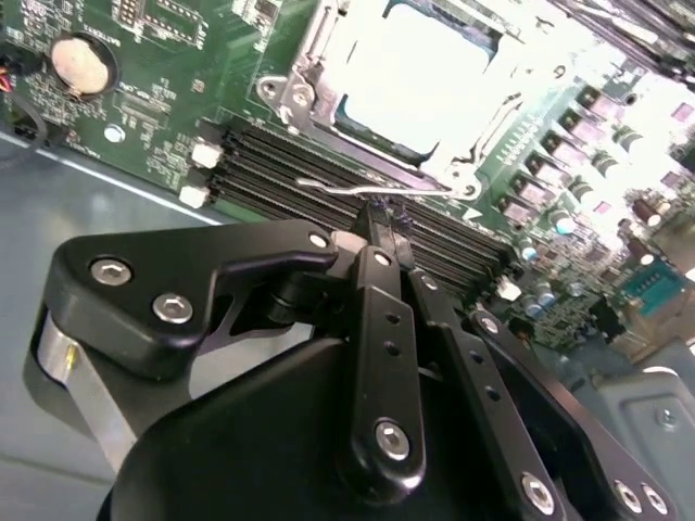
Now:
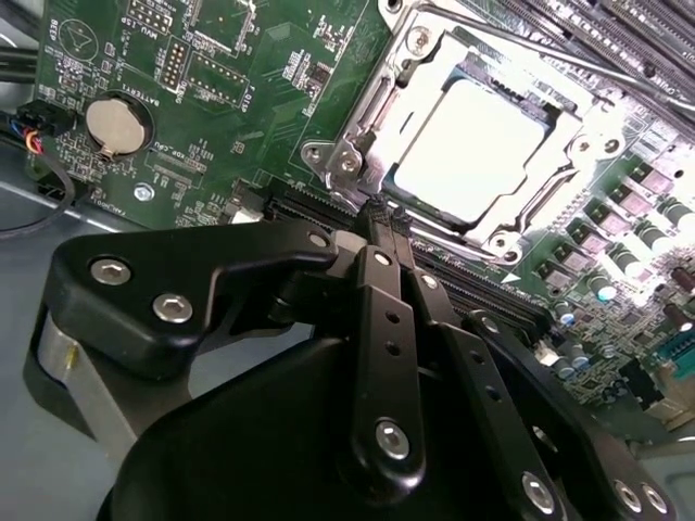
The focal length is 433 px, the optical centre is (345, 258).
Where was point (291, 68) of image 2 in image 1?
[240, 3]
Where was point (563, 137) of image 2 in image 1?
[507, 62]
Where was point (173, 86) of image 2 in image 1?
[131, 25]
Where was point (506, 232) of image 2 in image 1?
[460, 164]
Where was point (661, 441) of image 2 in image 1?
[625, 373]
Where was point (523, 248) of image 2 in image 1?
[481, 181]
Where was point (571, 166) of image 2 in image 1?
[520, 94]
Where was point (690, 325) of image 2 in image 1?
[650, 257]
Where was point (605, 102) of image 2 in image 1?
[546, 25]
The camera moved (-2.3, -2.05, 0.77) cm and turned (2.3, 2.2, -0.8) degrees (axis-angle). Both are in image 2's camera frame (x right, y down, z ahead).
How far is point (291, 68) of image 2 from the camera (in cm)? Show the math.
Same point in image 1: (240, 3)
Lens distortion: small
Without the rotation = (240, 3) rotated by (-2.3, -2.2, 0.8) degrees = (228, 22)
Shift in x = 228 − 291 = -63 px
Pixels from centre = 228 − 345 = -117 px
Depth = (focal length × move right − pixels from centre × move ahead) ÷ shift = (433 × (-2.3) − (-117) × 0.77) ÷ (-63) = (-995.9 − (-90.09)) ÷ (-63) = -905.81 ÷ (-63) = 14.4 cm
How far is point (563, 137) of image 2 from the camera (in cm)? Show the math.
Same point in image 1: (507, 62)
Lens distortion: small
Without the rotation = (507, 62) rotated by (-2.3, -2.2, 0.8) degrees = (488, 87)
Shift in x = 488 − 563 = -75 px
Pixels from centre = 488 − 345 = 143 px
Depth = (focal length × move right − pixels from centre × move ahead) ÷ shift = (433 × (-2.3) − 143 × 0.77) ÷ (-75) = (-995.9 − 110.11) ÷ (-75) = -1106.01 ÷ (-75) = 14.7 cm
